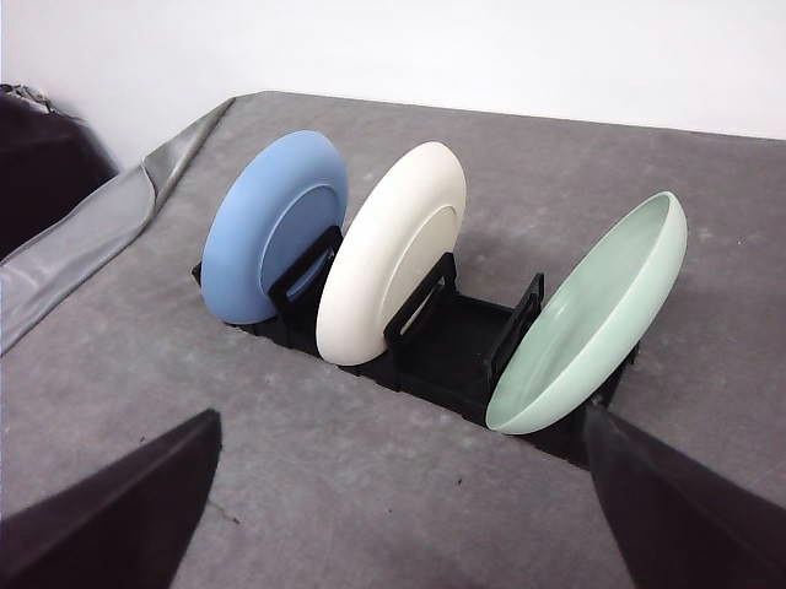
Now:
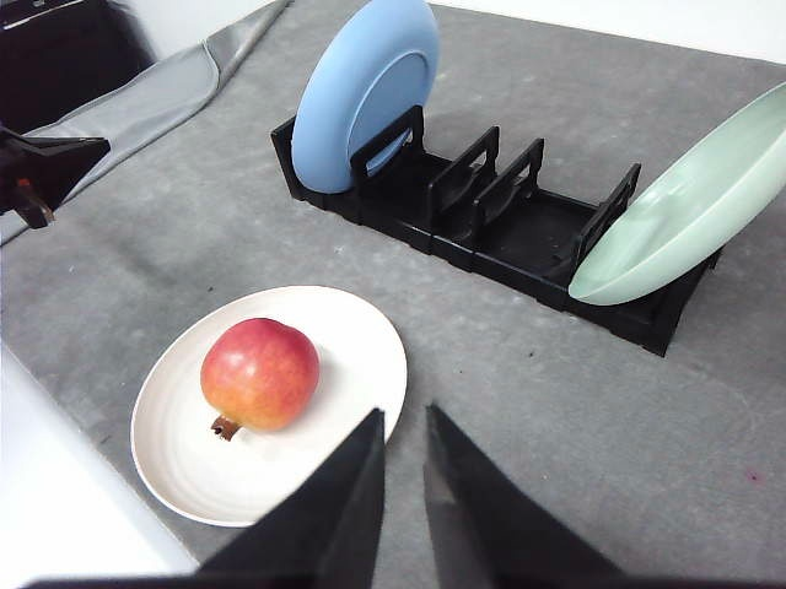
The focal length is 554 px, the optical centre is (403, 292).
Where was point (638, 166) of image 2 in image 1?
[540, 274]
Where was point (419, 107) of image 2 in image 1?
[336, 227]
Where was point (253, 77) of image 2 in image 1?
[189, 196]
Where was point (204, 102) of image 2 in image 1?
[141, 228]
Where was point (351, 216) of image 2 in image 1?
[282, 341]
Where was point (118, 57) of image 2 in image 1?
[78, 169]
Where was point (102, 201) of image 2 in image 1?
[40, 349]
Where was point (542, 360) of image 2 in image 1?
[470, 487]
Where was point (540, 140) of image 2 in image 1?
[449, 254]
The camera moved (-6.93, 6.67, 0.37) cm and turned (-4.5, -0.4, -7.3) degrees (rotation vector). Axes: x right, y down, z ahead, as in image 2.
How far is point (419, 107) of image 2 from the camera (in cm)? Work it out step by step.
Same point in image 1: (336, 227)
Lens distortion: small
Without the rotation = (336, 227) rotated by (4.5, 0.4, 7.3) degrees = (351, 175)
Shift in x = 351 − 419 = -68 px
Pixels from centre = 351 − 403 = -52 px
Depth = (focal length × move right − pixels from centre × move ahead) / shift = (554 × (-6.93) − (-52) × 0.37) / (-68) = (-3839.22 − (-19.24)) / (-68) = -3819.98 / (-68) = 56.2 cm
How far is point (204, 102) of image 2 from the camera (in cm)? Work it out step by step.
Same point in image 1: (141, 228)
Lens distortion: small
Without the rotation = (141, 228) rotated by (4.5, 0.4, 7.3) degrees = (155, 151)
Shift in x = 155 − 204 = -49 px
Pixels from centre = 155 − 403 = -248 px
Depth = (focal length × move right − pixels from centre × move ahead) / shift = (554 × (-6.93) − (-248) × 0.37) / (-49) = (-3839.22 − (-91.76)) / (-49) = -3747.46 / (-49) = 76.5 cm
